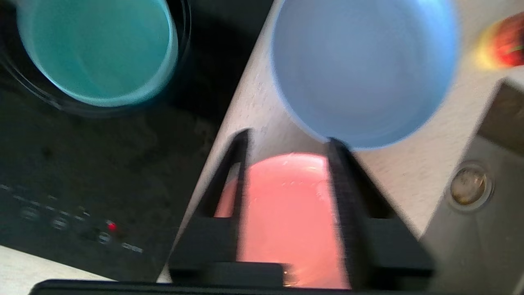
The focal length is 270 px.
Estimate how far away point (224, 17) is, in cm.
26.8
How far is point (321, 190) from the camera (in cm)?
30.9
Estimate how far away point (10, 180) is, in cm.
26.3
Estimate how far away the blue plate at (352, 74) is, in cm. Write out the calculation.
True span: about 19.7 cm
Opposite edges: (272, 74), (454, 74)
Apparent span = 454 - 272 = 182 px
Depth = focal length * true span / apparent span = 270 * 19.7 / 182 = 29.2 cm
